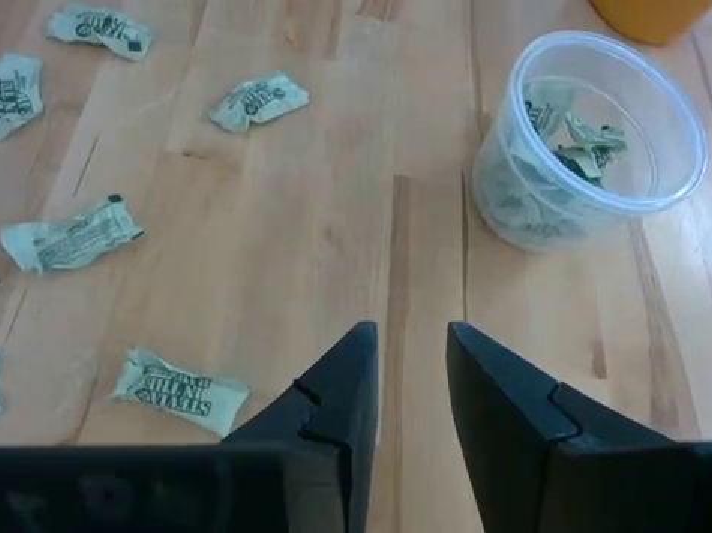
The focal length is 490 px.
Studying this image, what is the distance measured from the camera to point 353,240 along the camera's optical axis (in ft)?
0.892

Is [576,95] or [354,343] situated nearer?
[354,343]

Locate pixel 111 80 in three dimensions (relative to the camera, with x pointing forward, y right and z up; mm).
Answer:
(280, -138, 106)

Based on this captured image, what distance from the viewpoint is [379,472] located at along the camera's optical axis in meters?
0.228

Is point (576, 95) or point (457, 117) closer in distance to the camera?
point (576, 95)

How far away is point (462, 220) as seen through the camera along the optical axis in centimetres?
29.1

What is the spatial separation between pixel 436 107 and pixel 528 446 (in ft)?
0.953

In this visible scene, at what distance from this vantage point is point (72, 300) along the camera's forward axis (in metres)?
0.231

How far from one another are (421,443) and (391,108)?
204mm

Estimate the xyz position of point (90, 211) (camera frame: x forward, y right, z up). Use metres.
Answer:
(0.246, -0.131, 0.027)

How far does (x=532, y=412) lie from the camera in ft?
0.215

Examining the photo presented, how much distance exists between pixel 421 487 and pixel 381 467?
0.021 metres

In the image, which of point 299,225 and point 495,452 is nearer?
point 495,452

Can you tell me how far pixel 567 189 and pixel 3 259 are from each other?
10.22 inches

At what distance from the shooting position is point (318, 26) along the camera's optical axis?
0.328 metres

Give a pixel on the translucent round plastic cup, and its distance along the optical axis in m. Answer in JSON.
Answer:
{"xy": [588, 141], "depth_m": 0.258}

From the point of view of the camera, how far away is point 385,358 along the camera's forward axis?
0.820 ft

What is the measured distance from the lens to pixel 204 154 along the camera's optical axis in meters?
0.274
